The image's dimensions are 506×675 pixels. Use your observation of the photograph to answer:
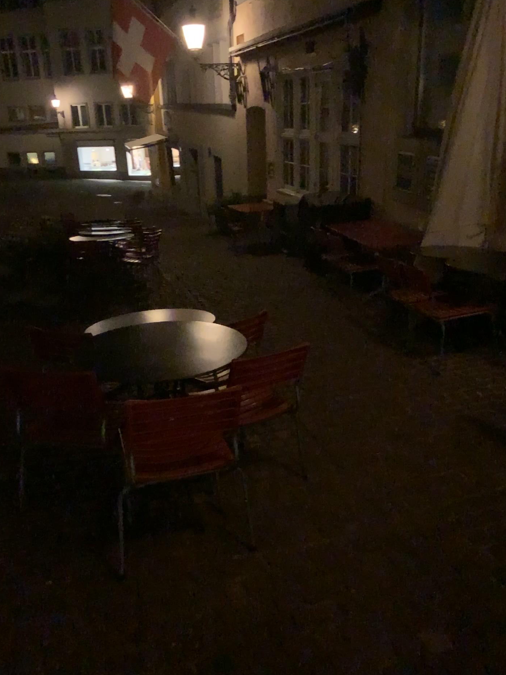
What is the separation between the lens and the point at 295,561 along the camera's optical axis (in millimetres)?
2324

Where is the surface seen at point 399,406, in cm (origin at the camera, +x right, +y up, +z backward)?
(93, -44, -370)

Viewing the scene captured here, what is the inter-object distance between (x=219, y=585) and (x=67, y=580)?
0.59 metres

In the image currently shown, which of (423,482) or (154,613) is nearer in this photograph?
(154,613)

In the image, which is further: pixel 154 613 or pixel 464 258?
pixel 464 258

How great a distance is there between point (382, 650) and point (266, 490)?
104cm

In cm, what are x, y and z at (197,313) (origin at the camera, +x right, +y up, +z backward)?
(-30, 13, -314)

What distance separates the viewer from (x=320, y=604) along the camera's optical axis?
2.08 metres

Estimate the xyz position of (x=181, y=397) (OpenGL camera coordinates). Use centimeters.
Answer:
(-26, -22, -208)

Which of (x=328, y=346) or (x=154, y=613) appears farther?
(x=328, y=346)

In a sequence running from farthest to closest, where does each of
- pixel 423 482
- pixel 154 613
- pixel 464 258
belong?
1. pixel 464 258
2. pixel 423 482
3. pixel 154 613

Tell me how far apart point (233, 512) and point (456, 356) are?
2.46 metres

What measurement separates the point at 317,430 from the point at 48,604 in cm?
178

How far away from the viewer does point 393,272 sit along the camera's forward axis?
4.53 m

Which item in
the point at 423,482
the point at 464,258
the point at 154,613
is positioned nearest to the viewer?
the point at 154,613

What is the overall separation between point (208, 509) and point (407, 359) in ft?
7.63

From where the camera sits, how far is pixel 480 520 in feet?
8.21

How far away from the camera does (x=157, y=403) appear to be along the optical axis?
2023 millimetres

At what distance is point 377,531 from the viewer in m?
2.50

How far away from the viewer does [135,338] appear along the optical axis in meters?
2.76

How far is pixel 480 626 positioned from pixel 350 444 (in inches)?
53.2

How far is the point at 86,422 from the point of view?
8.44 ft

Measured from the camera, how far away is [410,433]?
3.34 metres
